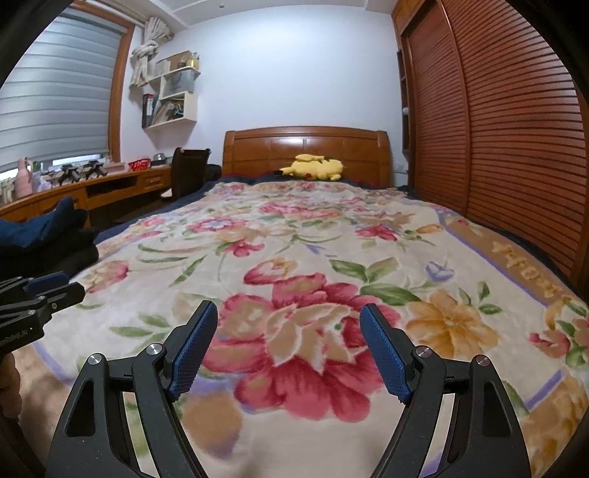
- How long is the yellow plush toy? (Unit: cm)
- 38.1 centimeters
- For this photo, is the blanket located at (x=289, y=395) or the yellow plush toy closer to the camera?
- The blanket
